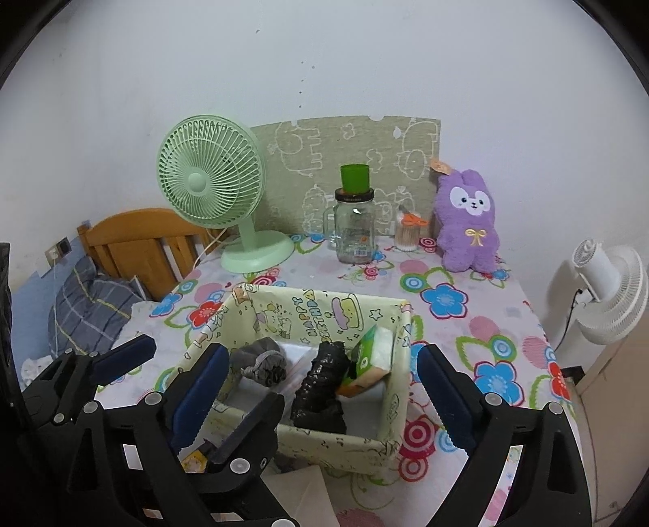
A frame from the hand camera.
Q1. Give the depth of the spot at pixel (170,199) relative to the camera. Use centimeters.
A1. 39.8 cm.

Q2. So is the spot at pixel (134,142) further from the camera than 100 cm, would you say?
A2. No.

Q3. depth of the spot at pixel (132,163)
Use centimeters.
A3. 58.3 cm.

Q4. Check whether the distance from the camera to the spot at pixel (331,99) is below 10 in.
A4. No.

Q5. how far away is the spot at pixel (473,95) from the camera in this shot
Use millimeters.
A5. 349 mm.

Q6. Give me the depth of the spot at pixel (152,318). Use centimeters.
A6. 39.8 cm.

